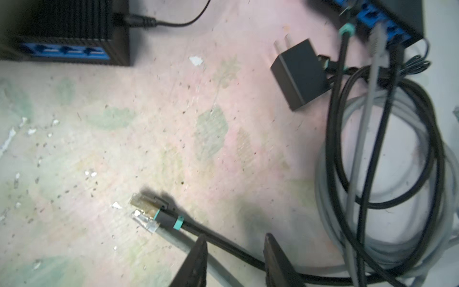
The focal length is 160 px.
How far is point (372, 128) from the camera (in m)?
0.193
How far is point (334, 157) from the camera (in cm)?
15.4
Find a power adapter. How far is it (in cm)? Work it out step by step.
Location: (299, 74)
Endpoints: (287, 49), (312, 99)
Apparent size = √((312 - 287)² + (99 - 49)²) = 56 px
Physical size ≈ 4.9 cm
Depth = focal length · physical size / apparent size = 160 · 4.9 / 56 = 14.0 cm
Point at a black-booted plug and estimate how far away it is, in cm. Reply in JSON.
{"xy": [153, 211], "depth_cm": 12.6}
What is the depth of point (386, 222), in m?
0.189
